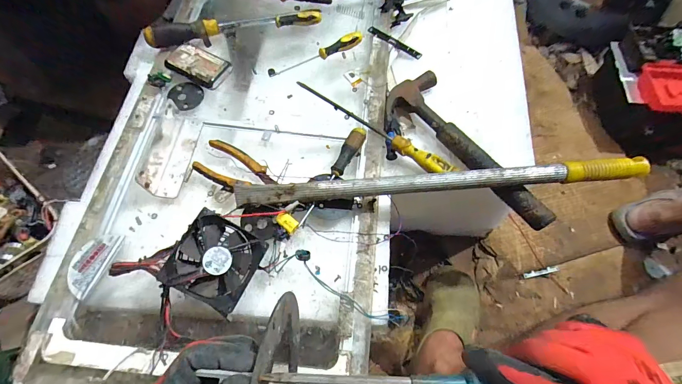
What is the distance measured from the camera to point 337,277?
41.8 cm

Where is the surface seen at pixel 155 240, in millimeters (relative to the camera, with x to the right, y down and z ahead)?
(-248, 65, 429)

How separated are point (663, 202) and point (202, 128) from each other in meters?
0.945

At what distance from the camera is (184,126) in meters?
0.497

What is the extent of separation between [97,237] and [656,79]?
1.142m

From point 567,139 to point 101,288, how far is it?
3.502 feet

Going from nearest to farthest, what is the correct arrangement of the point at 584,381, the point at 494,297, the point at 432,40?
the point at 584,381, the point at 432,40, the point at 494,297

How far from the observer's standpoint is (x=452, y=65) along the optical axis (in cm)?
57.1

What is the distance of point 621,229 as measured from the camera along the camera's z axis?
735mm

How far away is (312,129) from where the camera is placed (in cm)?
52.0

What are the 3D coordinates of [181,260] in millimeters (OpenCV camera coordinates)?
(-186, 80, 375)

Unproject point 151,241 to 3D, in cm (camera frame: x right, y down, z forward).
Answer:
(-25.1, 6.6, 42.8)

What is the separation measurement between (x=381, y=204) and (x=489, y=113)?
0.775 ft

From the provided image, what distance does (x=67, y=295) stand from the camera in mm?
400

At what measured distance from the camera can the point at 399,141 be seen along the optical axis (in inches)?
19.26

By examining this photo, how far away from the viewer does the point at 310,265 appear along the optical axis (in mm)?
422

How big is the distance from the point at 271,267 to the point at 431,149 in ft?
0.986

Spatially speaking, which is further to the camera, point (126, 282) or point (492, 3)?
point (492, 3)

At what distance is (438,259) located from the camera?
27.91 inches

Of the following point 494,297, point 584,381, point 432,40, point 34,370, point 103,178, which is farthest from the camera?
point 494,297

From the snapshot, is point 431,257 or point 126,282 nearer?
point 126,282

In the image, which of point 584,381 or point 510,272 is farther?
point 510,272

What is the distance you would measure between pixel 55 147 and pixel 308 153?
70.8cm
